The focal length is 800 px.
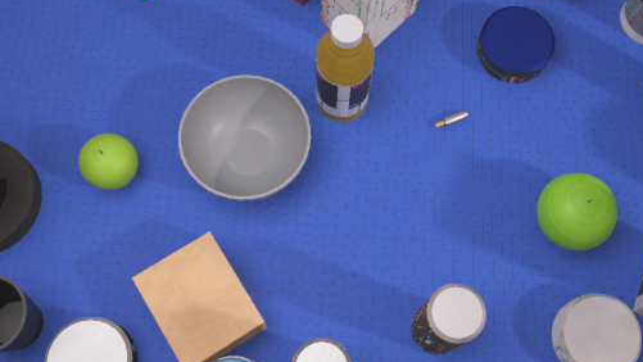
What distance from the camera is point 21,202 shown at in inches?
32.81

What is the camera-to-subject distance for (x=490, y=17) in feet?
2.955

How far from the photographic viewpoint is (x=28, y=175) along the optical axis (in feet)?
2.767

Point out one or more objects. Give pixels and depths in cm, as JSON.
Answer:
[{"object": "box", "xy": [199, 303], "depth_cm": 79.1}]

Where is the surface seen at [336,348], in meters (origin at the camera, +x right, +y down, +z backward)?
(0.014, 0.145, -0.695)

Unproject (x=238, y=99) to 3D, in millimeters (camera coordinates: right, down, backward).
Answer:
(-91, -90, -879)

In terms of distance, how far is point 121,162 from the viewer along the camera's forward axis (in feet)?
2.728

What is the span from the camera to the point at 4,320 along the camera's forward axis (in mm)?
829

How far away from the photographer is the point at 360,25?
29.39 inches

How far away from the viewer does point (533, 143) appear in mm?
893

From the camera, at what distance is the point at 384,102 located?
90.6 cm
